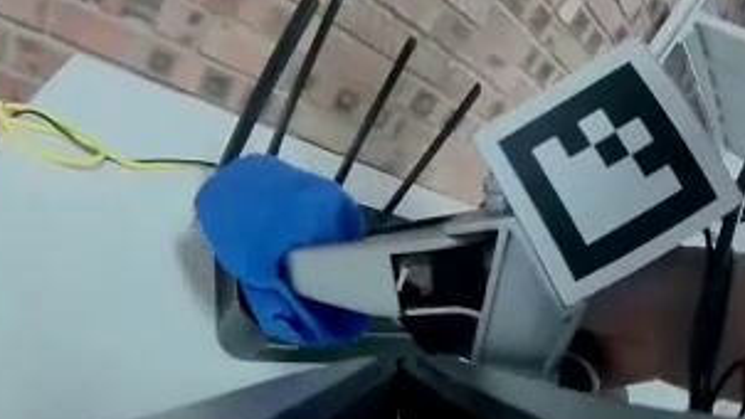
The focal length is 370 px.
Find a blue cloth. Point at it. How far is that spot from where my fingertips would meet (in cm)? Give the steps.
Where the fingertips would meet: pixel (422, 339), depth ≈ 11.0 cm
Blue cloth: pixel (262, 210), depth ≈ 19.6 cm
Ahead = object depth - fingertip depth = 19.6 - 11.0 = 8.6 cm
Right of the fingertips ≈ -8.2 cm
Down from the fingertips ≈ -3.0 cm
Straight-line distance = √(ahead² + right² + down²) = √(8.6² + (-8.2)² + (-3.0)²) = 12.3 cm
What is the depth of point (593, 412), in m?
0.06
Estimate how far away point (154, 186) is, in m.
0.31
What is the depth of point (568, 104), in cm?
11.3
